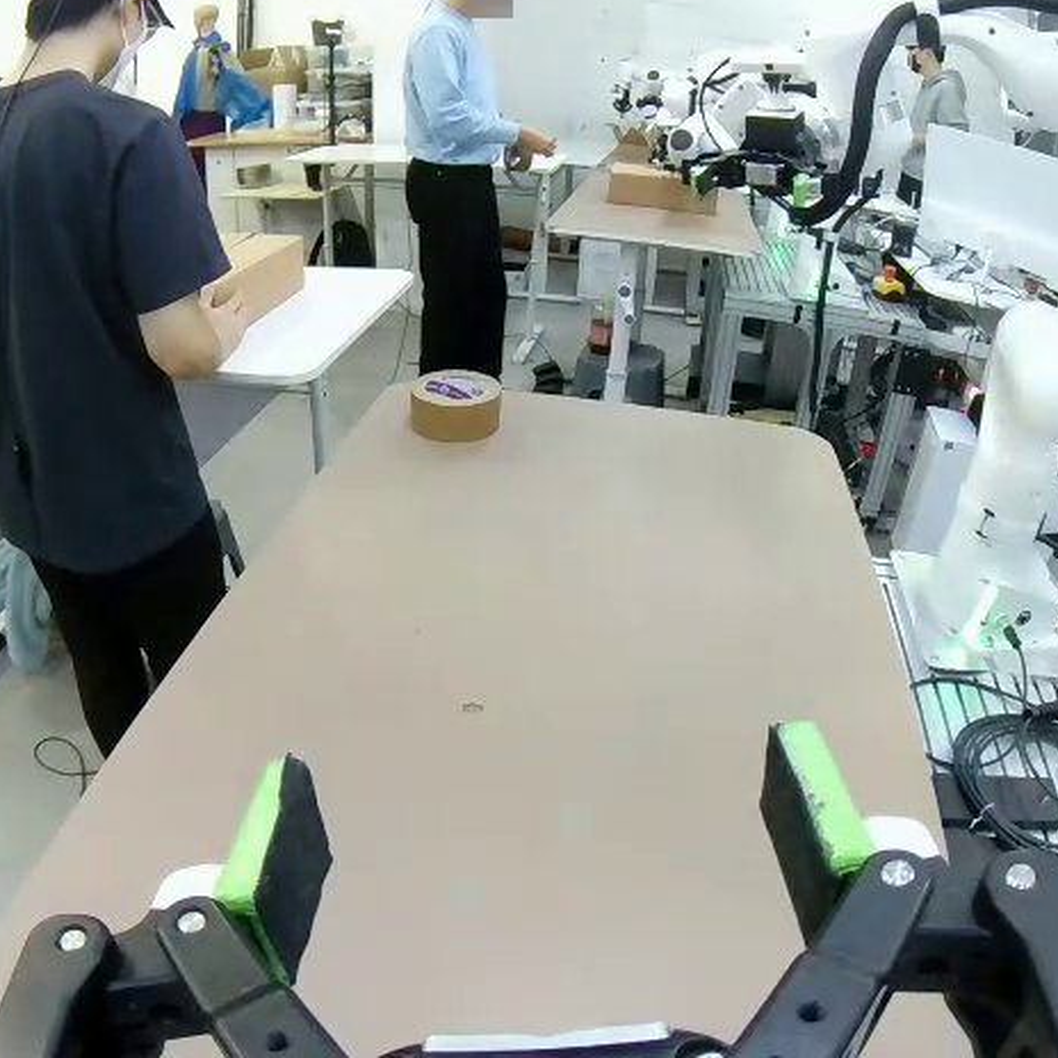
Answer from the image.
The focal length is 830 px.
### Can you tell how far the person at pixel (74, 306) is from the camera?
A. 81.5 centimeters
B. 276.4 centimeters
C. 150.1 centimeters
A

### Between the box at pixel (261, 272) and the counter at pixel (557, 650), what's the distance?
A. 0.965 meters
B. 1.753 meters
A

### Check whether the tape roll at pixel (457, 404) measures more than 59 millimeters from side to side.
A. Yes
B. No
A

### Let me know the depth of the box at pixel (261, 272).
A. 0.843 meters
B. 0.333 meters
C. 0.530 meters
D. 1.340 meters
D

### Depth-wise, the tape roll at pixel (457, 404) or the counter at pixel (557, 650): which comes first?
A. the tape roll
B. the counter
B

